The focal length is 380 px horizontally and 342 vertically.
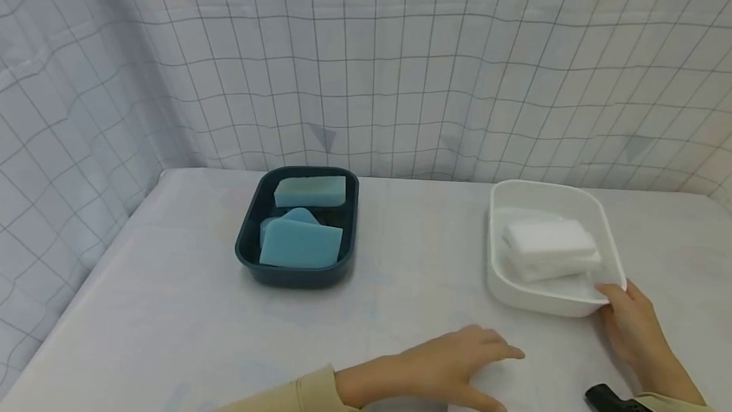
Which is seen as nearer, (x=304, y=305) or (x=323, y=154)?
(x=304, y=305)

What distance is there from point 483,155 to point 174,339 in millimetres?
614

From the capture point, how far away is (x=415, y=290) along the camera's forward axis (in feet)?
1.750

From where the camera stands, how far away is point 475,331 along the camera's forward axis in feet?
1.313

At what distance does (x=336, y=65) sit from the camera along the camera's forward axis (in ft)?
2.052

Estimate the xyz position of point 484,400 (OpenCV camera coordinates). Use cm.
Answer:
(11.6, 21.0, 36.3)

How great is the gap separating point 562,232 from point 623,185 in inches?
13.60

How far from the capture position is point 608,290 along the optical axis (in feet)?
1.516

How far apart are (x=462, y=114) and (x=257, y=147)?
1.267 ft

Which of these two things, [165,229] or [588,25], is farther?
[165,229]

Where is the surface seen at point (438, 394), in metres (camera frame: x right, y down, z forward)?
(0.068, 0.198, 0.352)

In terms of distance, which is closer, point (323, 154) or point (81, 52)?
point (81, 52)

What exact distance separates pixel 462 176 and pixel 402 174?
12.0 centimetres

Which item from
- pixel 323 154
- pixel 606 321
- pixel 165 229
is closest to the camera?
pixel 606 321

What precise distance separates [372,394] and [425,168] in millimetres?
542

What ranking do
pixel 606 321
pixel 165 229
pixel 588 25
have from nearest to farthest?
pixel 606 321 < pixel 588 25 < pixel 165 229

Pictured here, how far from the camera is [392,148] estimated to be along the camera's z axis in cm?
74.7

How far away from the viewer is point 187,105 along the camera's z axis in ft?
2.172

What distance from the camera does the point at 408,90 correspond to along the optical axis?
2.189ft

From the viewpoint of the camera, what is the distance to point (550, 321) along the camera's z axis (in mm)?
505

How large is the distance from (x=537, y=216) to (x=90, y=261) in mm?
695

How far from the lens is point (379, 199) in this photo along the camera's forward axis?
2.289 feet

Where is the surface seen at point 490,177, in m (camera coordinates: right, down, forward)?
(0.246, -0.062, 0.768)
